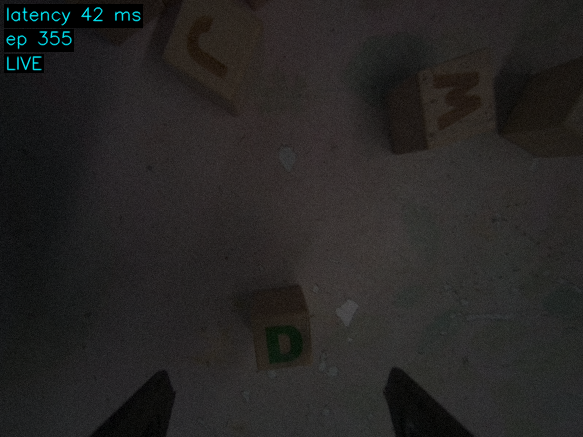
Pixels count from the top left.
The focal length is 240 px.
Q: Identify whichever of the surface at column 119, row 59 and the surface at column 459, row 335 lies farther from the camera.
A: surface at column 459, row 335
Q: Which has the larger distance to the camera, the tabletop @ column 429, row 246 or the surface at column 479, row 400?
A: surface at column 479, row 400
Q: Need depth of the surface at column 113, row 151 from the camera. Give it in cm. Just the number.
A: 12.0
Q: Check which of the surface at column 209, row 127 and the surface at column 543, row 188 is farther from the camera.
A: surface at column 543, row 188
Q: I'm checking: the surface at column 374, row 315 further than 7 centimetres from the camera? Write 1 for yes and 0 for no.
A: 1
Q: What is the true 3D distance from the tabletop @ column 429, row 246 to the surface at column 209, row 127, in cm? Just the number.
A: 13.5
